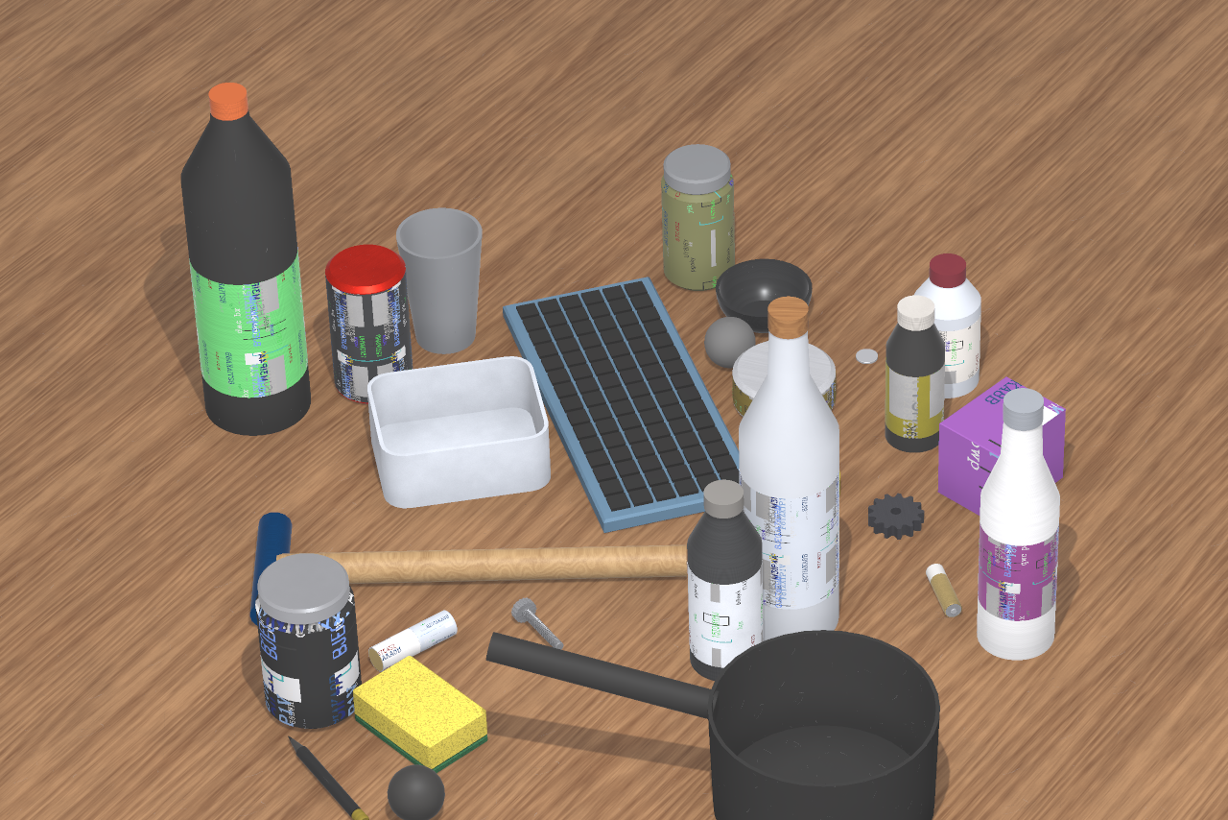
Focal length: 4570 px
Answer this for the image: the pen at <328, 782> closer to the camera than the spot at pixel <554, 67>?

yes

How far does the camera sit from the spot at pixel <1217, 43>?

13.7 ft

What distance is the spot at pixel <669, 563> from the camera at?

11.8 ft

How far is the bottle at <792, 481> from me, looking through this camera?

11.3 ft

